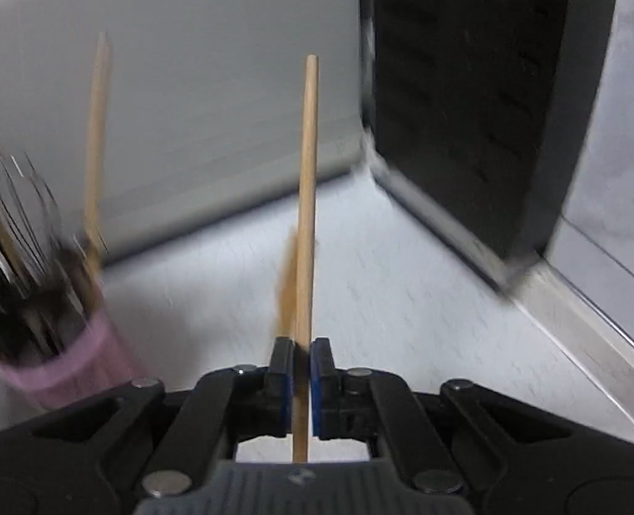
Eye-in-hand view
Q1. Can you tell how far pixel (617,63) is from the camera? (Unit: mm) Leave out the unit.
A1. 217

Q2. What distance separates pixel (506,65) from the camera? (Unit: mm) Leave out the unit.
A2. 238

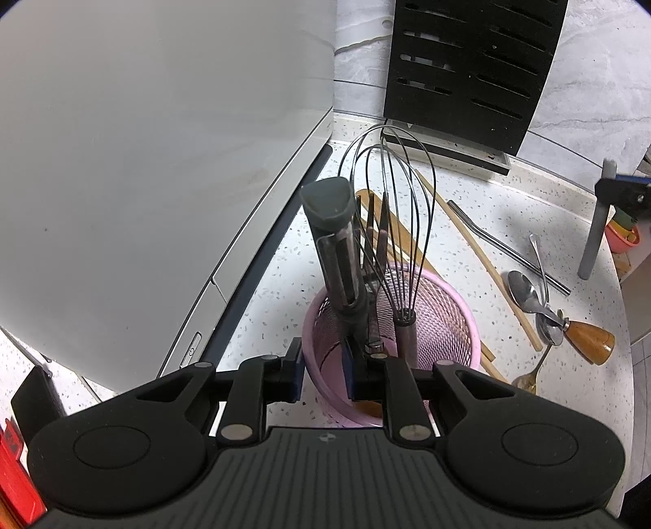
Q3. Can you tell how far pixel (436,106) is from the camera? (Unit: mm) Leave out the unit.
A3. 274

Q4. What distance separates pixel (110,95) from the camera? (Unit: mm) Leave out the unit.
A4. 77

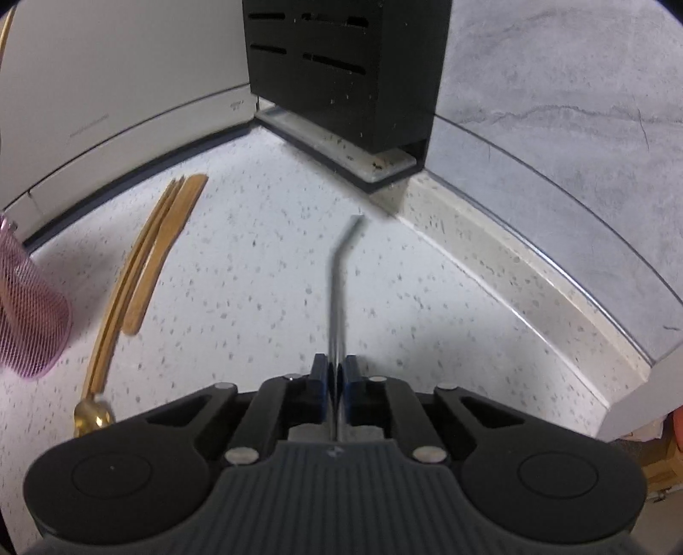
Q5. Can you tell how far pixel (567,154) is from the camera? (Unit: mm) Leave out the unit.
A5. 128

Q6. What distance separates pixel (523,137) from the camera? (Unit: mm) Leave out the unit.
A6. 145

